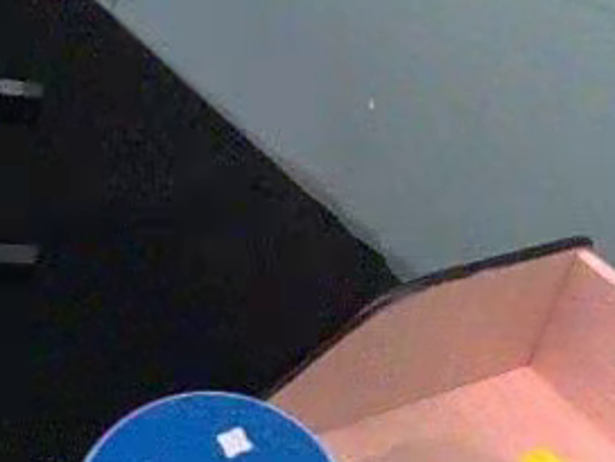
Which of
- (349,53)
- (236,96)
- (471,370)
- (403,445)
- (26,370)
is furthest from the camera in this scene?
(236,96)

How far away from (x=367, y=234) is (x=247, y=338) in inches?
5.03

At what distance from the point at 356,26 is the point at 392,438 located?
0.923 ft

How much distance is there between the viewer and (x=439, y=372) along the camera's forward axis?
1.042ft

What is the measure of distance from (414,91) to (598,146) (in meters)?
0.115

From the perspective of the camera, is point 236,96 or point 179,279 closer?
point 179,279

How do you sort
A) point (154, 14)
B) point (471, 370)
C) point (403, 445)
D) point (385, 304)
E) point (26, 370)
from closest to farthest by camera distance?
point (385, 304)
point (403, 445)
point (471, 370)
point (26, 370)
point (154, 14)

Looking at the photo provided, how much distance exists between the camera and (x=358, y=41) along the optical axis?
51.7cm

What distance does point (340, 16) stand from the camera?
0.525 meters

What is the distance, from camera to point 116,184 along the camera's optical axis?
556 mm

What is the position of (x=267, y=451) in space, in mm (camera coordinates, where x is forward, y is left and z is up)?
(154, 7, -38)

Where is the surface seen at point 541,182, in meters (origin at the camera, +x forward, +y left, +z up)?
(0.435, -0.107, 0.023)

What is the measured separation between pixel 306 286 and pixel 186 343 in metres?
0.084

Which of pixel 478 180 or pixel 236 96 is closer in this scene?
pixel 478 180

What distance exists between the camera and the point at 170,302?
47.2cm

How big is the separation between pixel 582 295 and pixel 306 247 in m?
0.233

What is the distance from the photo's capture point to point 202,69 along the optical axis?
67.2 centimetres

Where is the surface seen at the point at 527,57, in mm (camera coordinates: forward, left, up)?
(423, -98, 78)

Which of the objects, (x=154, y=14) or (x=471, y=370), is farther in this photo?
(x=154, y=14)

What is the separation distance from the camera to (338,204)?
572 millimetres

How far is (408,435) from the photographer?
12.06 inches

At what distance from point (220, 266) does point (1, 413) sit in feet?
0.523

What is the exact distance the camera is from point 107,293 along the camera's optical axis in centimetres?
47.0
